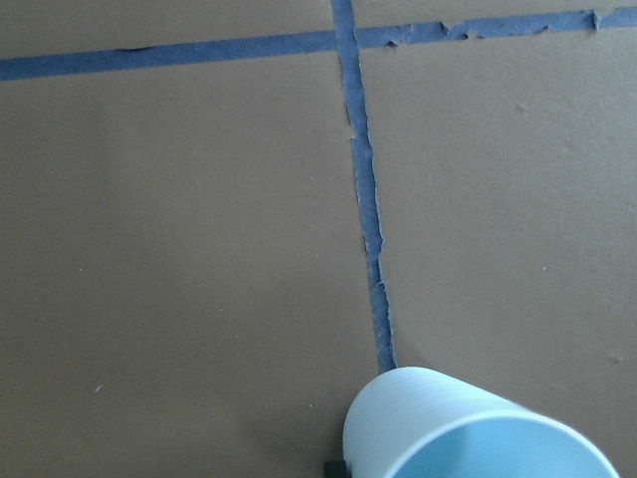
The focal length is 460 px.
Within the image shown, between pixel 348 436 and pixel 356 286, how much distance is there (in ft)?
0.21

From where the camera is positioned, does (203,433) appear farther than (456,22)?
No

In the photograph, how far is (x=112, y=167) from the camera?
20.4 cm

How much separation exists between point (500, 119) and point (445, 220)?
0.06 m

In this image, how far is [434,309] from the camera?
21.1 cm

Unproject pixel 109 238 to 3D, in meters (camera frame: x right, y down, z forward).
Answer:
(-0.091, -0.001, 0.202)

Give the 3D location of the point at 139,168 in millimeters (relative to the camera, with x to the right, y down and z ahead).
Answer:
(-79, -32, 205)

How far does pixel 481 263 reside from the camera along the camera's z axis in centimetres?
21.4

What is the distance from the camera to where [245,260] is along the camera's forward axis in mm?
206

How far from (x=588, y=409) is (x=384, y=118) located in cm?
16.5

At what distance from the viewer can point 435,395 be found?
0.18m

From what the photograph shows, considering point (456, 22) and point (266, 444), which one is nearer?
point (266, 444)

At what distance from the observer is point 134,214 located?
8.01 inches

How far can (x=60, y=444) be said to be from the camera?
194 millimetres

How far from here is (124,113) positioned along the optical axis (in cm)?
20.6

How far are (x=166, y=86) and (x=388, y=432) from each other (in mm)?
173

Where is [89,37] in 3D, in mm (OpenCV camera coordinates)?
(-103, -92, 207)

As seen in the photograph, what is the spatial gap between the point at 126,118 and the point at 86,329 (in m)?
0.09

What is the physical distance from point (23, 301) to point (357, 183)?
0.15 meters

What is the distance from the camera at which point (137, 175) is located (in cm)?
20.5
